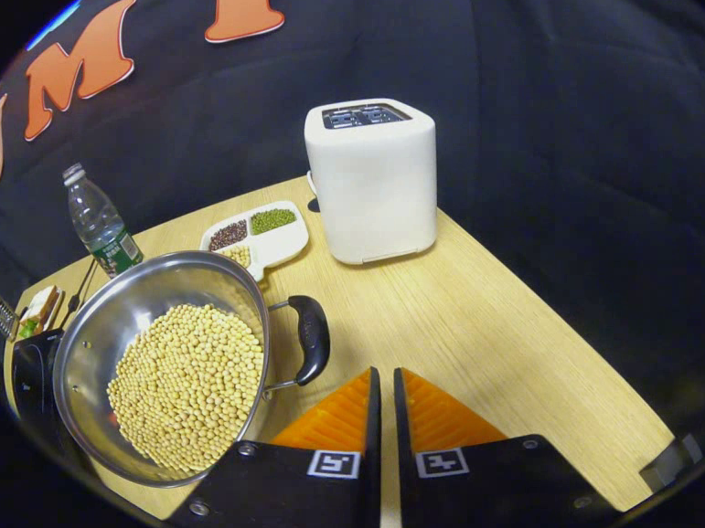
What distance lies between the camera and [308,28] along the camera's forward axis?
1.246ft

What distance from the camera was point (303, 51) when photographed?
41.6cm

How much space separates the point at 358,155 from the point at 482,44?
1.836ft

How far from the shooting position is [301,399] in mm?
201

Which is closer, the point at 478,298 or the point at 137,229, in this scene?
the point at 478,298

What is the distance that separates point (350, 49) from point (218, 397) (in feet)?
2.146

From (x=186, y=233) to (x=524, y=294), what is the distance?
1.600ft

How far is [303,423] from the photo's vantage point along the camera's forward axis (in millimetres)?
97

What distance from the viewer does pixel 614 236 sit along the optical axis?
15.91 inches

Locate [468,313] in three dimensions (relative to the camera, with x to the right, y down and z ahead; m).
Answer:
(0.100, 0.051, 0.237)

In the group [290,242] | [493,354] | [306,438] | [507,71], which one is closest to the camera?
[306,438]

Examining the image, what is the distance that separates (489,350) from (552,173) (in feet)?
1.671

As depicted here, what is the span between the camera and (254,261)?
32.2cm

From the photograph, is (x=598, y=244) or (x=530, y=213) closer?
(x=598, y=244)

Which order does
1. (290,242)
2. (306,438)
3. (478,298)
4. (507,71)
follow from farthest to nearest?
(507,71) → (290,242) → (478,298) → (306,438)

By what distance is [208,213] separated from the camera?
1.537 feet

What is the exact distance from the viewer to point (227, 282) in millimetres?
244

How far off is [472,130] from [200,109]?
1.996ft

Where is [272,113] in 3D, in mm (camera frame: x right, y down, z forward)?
(-164, -328, 488)

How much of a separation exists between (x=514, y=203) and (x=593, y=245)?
0.229 metres

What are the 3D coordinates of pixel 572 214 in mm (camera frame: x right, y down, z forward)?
(464, -113, 482)

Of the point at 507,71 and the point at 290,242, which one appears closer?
the point at 290,242

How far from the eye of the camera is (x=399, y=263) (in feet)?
0.987
